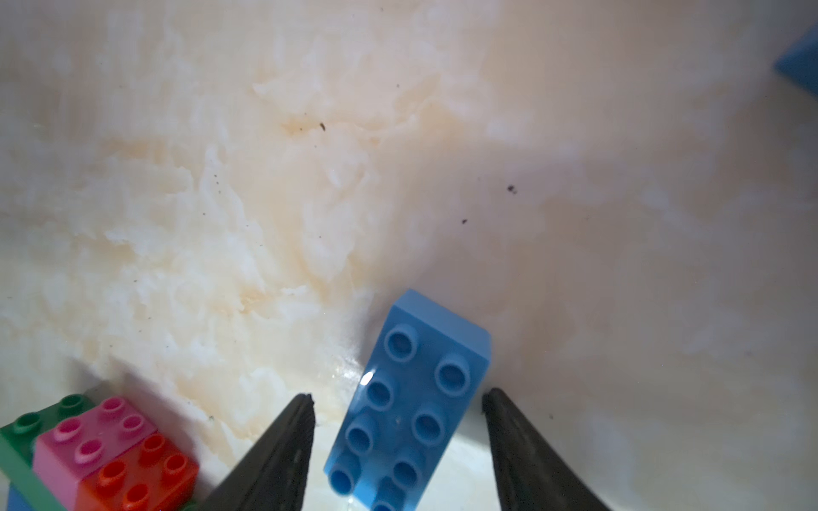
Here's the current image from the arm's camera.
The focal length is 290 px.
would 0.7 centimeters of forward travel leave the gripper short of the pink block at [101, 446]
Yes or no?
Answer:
yes
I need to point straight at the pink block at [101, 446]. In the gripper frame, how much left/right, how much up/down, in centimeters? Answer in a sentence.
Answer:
The gripper should go 14.0 centimeters to the left and 4.9 centimeters down.
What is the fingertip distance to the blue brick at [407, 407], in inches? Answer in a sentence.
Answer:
The gap from the gripper tips to the blue brick at [407, 407] is around 0.5 inches.
